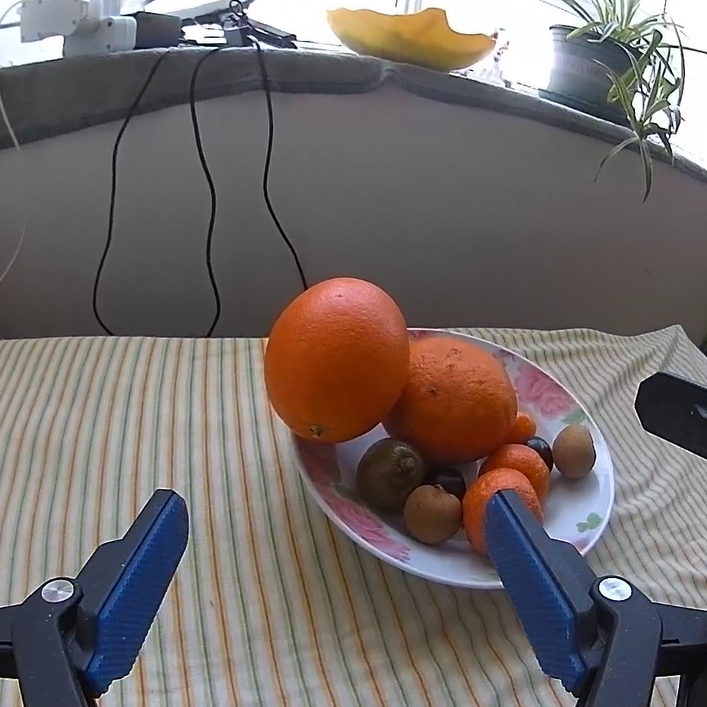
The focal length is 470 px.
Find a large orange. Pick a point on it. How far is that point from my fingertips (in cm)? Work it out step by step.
Where the fingertips would meet: at (335, 492), depth: about 13.1 cm
Large orange: at (338, 344), depth: about 18.2 cm
Ahead = object depth - fingertip depth = 18.2 - 13.1 = 5.1 cm
Right of the fingertips: about 0.1 cm
Down from the fingertips: about -4.5 cm
Straight-line distance = sqrt(ahead^2 + right^2 + down^2) = sqrt(5.1^2 + 0.1^2 + (-4.5)^2) = 6.8 cm
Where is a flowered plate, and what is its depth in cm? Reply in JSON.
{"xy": [579, 504], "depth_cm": 21.0}
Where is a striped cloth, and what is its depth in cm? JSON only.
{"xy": [368, 703], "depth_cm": 14.8}
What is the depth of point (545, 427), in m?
0.26
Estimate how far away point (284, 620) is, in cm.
17.5
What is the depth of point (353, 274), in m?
0.49
